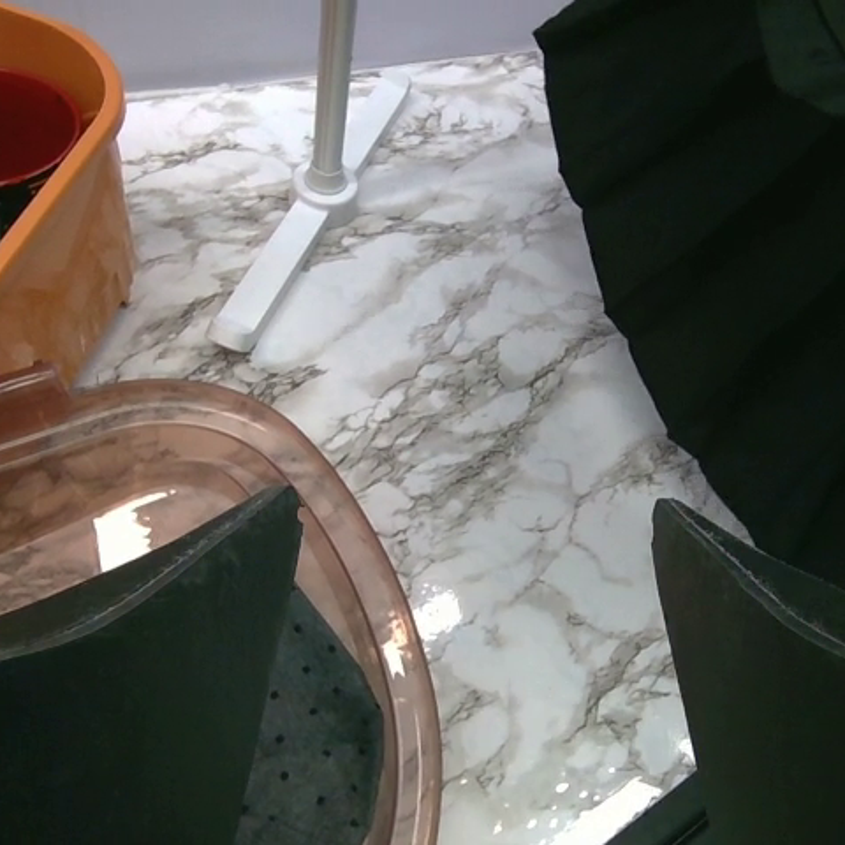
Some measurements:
how far from the black cloth near (814,198) are the gripper tips right now
(A) 19 cm (B) 34 cm
B
